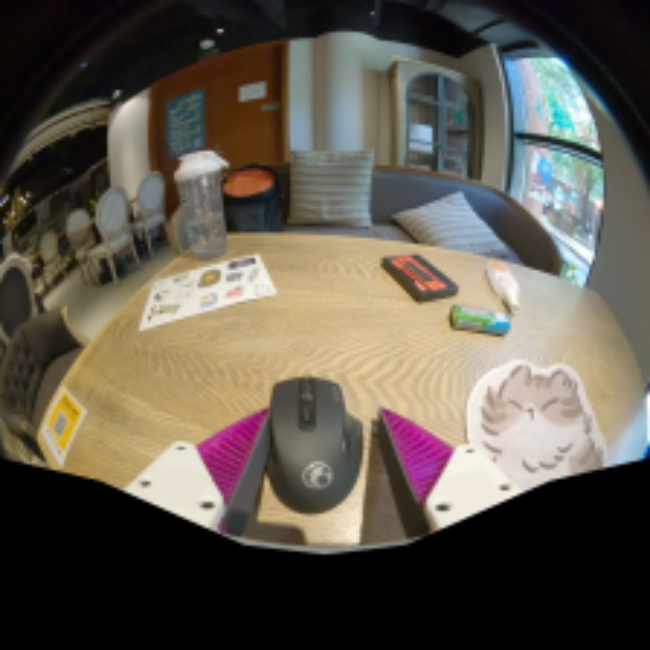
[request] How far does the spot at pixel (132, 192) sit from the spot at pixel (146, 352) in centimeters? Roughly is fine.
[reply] 345 centimeters
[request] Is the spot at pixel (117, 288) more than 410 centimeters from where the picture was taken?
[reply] no
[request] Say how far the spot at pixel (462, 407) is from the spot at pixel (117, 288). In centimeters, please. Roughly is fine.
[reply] 295 centimeters
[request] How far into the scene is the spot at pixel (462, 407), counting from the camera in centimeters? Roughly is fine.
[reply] 21 centimeters
